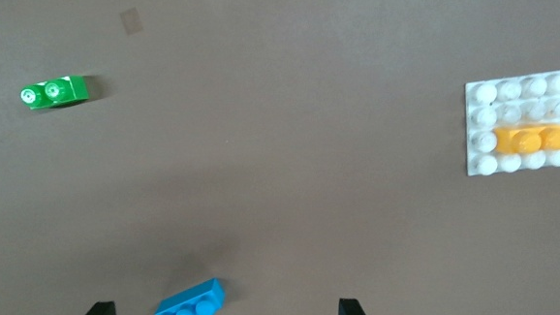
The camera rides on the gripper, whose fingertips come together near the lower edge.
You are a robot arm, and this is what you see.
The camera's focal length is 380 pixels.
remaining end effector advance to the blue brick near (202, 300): 13.8 inches
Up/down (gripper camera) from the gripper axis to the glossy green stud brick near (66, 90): up
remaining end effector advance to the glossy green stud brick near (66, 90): 12.4 inches
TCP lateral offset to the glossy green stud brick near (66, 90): 8.8 inches to the left
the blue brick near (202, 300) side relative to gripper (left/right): left
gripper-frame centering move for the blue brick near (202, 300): 2.5 inches to the left, 6.3 inches down
